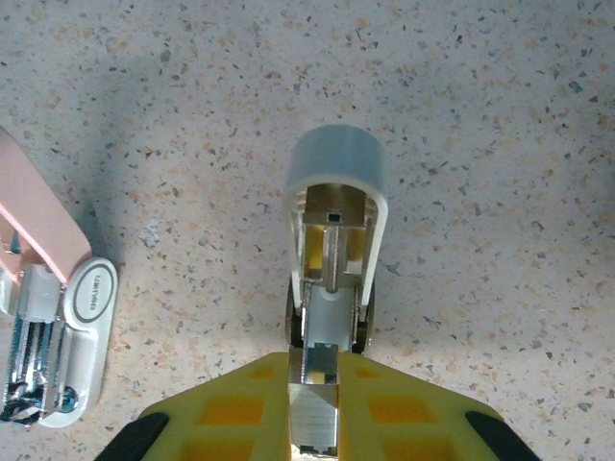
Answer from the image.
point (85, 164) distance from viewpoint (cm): 14.9
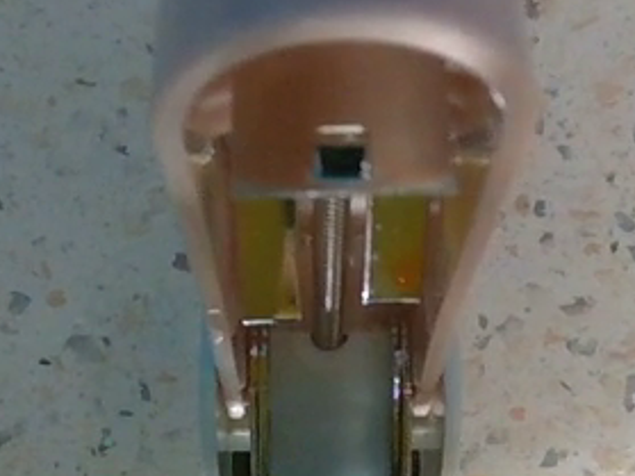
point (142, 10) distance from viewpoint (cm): 11.0
